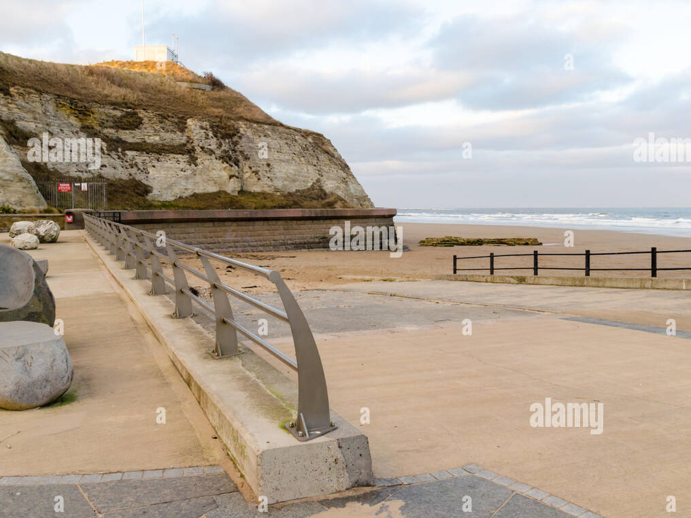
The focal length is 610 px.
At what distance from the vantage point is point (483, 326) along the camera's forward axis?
8.19 metres

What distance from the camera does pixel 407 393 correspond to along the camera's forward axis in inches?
197

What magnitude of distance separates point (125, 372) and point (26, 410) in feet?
3.75

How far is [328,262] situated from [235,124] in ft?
87.0

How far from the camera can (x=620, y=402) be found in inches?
181

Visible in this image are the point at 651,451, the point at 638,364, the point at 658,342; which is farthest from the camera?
the point at 658,342

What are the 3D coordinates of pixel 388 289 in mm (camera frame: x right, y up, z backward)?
(992, -694, -13908)

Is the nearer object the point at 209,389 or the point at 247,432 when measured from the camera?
the point at 247,432

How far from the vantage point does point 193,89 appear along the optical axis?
5760cm

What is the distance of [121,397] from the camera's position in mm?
4830

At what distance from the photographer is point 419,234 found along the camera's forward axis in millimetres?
53523

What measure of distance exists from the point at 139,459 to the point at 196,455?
32cm

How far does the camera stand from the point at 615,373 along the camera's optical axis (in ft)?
18.0

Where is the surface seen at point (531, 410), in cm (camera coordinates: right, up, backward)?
(137, -112, -442)

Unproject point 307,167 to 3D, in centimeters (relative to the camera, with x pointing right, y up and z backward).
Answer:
(-326, 794, -5335)

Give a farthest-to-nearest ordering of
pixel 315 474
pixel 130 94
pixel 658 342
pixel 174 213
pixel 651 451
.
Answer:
pixel 130 94 > pixel 174 213 > pixel 658 342 > pixel 651 451 > pixel 315 474

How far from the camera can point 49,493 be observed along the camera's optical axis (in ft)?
9.98

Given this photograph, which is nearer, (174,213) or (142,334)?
(142,334)

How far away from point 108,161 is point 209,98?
15865mm

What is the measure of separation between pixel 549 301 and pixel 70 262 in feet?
38.6

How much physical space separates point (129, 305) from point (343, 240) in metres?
28.2

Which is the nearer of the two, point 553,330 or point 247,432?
point 247,432

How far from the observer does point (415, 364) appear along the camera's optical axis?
5.98m
